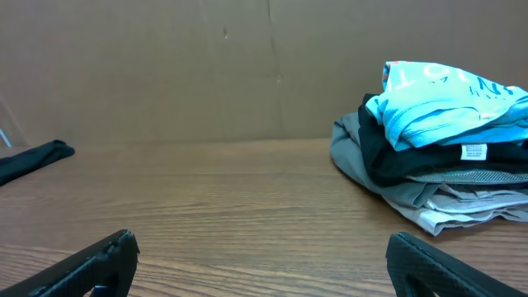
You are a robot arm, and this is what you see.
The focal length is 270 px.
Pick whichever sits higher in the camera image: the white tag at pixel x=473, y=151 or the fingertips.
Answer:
The white tag at pixel x=473, y=151.
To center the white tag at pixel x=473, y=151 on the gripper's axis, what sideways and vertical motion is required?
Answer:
Right 9.4 inches, then down 2.2 inches.
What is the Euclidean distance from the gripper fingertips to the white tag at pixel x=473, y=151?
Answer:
12.4 inches.
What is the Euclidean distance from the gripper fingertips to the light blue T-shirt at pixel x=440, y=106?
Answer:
12.8 inches.
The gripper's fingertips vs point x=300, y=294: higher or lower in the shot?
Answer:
Higher.
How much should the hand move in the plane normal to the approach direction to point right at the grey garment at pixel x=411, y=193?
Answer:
Right 7.2 inches, then down 4.6 inches.
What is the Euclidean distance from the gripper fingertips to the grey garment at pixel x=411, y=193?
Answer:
11.7 inches.
